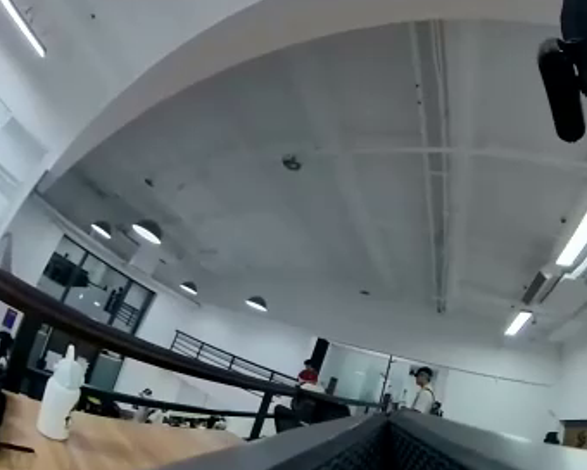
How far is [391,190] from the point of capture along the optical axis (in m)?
3.129

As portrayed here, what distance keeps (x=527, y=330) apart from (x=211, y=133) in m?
6.507

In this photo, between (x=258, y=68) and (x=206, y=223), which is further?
(x=206, y=223)

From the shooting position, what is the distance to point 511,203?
2222 millimetres

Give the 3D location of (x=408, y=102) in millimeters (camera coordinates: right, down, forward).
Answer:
(983, -1287, 2220)

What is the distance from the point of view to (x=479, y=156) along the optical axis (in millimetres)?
2110

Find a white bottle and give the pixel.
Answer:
(56, 391)

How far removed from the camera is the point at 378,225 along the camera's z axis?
3.768 metres

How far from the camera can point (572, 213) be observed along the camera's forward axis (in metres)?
1.773

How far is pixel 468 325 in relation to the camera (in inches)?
172.82

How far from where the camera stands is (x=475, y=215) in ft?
8.674

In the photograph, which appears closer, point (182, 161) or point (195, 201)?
point (182, 161)

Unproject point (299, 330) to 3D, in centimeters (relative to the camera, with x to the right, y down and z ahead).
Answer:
(6.8, 235.6, 631.8)

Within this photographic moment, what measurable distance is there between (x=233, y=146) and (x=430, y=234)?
300.3cm

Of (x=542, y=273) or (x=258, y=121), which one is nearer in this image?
(x=542, y=273)

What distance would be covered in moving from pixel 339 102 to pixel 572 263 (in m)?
2.950

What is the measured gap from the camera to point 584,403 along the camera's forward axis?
71.45 inches

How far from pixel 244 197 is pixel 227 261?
3140mm
